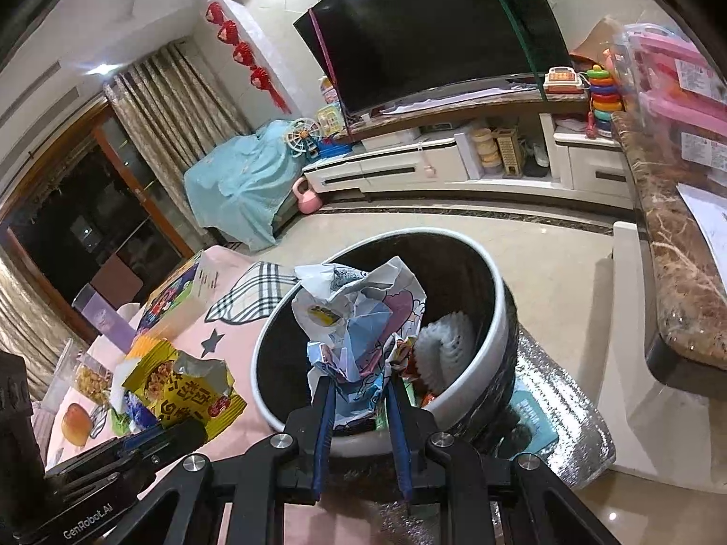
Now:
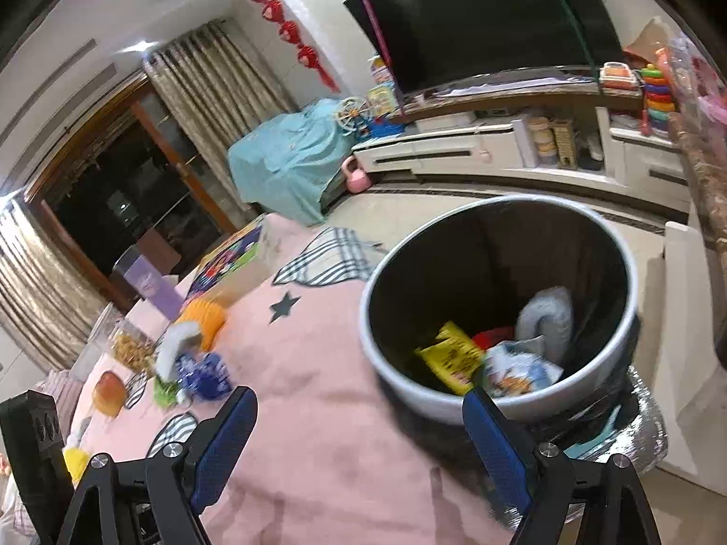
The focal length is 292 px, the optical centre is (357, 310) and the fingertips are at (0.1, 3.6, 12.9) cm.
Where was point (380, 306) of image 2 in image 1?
[272, 349]
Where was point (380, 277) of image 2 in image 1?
[273, 322]
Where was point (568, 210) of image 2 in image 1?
[452, 241]
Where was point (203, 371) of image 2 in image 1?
[143, 405]
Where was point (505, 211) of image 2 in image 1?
[397, 244]
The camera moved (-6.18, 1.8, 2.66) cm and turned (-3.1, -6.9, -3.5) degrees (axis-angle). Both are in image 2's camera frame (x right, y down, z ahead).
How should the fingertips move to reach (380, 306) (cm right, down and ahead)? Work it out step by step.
Same point in image 1: (272, 349)
Lens distortion: small
Without the rotation = (272, 349) rotated by (3.1, 6.9, 3.5) degrees = (308, 328)
Disparity in x = 308 − 380 = -72 px
Pixels from centre = 308 − 357 = -49 px
Depth = (focal length × move right − pixels from centre × move ahead) / disparity = (292 × (-6.18) − (-49) × 2.66) / (-72) = (-1804.56 − (-130.34)) / (-72) = -1674.22 / (-72) = 23.3 cm
Right of the camera = (x − centre x) × depth / focal length = (380 − 357) × 23.3 / 292 = 1.8 cm
Down from the camera = (y − centre y) × depth / focal length = (306 − 310) × 23.3 / 292 = -0.3 cm
Offset = (right, down, depth) − fingertips = (1.8, -0.3, 23.3) − (0.1, 3.6, 12.9) = (1.7, -3.9, 10.4) cm
If I closed now, would that point be between the fingertips? no
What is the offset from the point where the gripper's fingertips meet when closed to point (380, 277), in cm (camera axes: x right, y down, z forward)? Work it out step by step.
Same point in image 1: (273, 322)
Lens distortion: small
Without the rotation = (273, 322) rotated by (3.1, 6.9, 3.5) degrees = (310, 302)
Disparity in x = 310 − 380 = -70 px
Pixels from centre = 310 − 357 = -47 px
Depth = (focal length × move right − pixels from centre × move ahead) / disparity = (292 × (-6.18) − (-47) × 2.66) / (-70) = (-1804.56 − (-125.02)) / (-70) = -1679.54 / (-70) = 24.0 cm
Right of the camera = (x − centre x) × depth / focal length = (380 − 357) × 24.0 / 292 = 1.9 cm
Down from the camera = (y − centre y) × depth / focal length = (277 − 310) × 24.0 / 292 = -2.7 cm
Offset = (right, down, depth) − fingertips = (1.9, -2.7, 24.0) − (0.1, 3.6, 12.9) = (1.8, -6.3, 11.1) cm
If I closed now, would that point be between the fingertips? no
